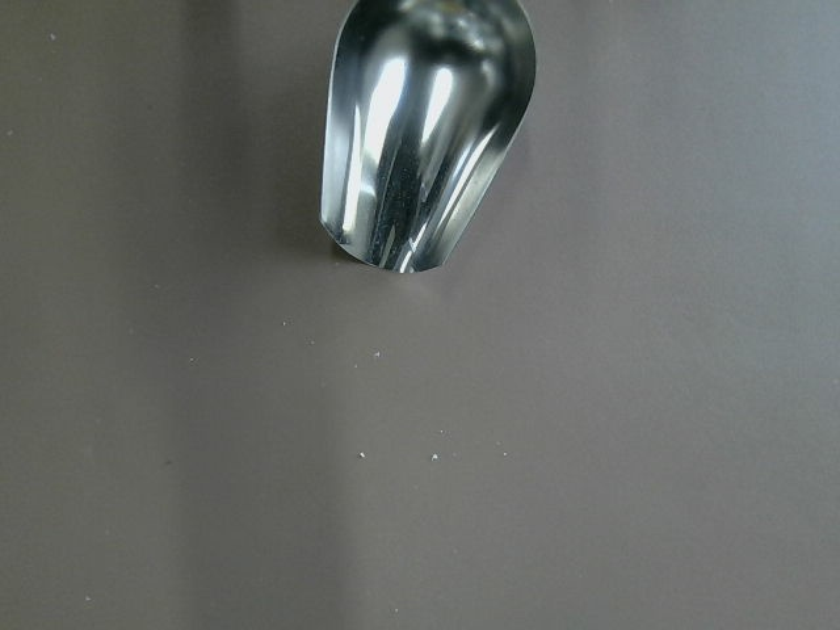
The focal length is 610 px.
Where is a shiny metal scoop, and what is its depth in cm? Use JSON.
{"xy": [429, 91], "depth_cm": 30.3}
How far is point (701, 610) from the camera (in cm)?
33.6
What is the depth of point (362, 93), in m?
0.299
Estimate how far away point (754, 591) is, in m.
0.335
